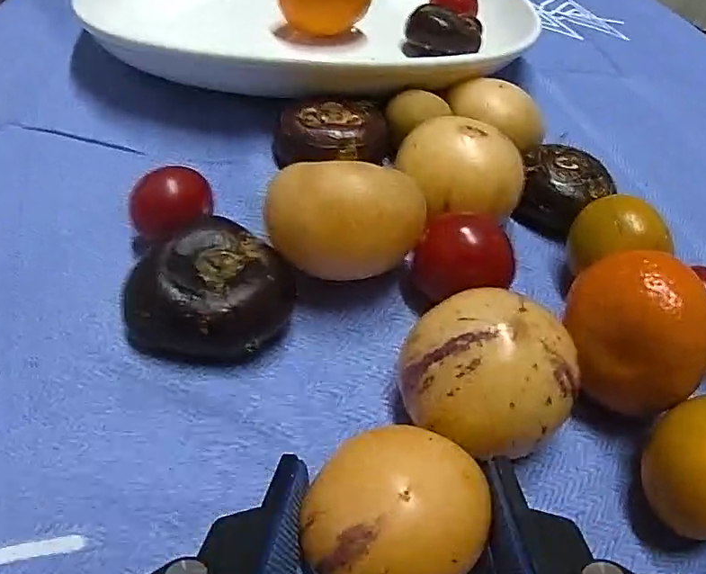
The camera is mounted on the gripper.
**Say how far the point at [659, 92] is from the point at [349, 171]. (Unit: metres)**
0.280 metres

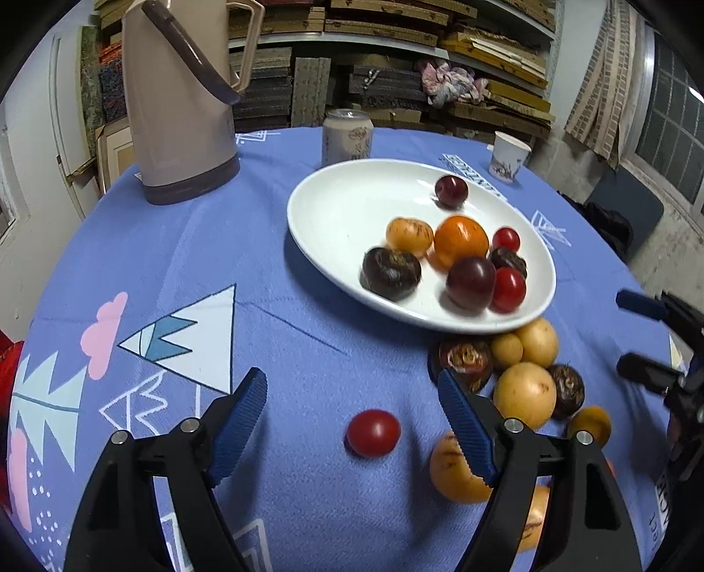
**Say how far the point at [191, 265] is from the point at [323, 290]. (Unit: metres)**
0.127 metres

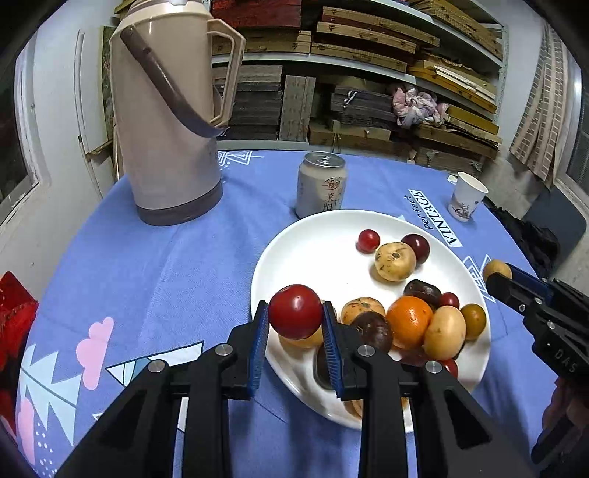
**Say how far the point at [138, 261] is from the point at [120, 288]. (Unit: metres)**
0.046 metres

